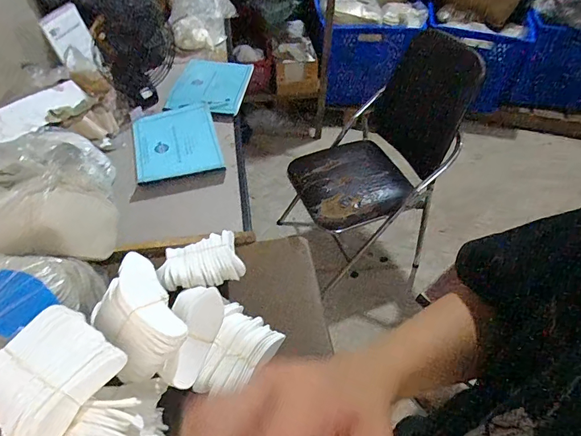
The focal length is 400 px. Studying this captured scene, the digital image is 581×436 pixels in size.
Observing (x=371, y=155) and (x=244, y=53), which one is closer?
(x=371, y=155)

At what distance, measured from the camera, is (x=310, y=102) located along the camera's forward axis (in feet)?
7.557

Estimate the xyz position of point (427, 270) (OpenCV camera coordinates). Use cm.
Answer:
(58.4, 22.2, 169.8)

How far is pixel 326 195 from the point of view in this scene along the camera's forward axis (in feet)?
4.831

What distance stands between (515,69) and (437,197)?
27.62 inches

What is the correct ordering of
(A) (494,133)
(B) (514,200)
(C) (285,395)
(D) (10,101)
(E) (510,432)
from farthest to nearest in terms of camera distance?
(A) (494,133) → (B) (514,200) → (D) (10,101) → (E) (510,432) → (C) (285,395)

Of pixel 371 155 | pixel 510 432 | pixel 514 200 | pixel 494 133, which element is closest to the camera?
pixel 510 432

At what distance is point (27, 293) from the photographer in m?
0.579

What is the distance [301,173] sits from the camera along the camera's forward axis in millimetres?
1554

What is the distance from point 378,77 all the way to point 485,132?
30.41 inches

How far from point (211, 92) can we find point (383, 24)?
4.182 ft

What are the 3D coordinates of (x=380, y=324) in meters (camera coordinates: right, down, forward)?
(0.356, 0.422, 1.571)

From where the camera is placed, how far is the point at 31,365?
49.3 centimetres

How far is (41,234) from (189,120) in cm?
56.9

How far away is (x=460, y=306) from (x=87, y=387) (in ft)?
1.439

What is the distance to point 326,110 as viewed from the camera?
7.685 feet

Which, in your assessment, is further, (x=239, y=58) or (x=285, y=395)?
(x=239, y=58)

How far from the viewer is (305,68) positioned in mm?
2142

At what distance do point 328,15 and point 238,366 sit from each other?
185.0cm

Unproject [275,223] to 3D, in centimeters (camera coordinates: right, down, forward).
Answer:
(-7.1, 2.9, 192.3)

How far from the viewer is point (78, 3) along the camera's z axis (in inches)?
50.54

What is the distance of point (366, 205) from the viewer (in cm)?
140.2

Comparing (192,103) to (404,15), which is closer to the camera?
(192,103)
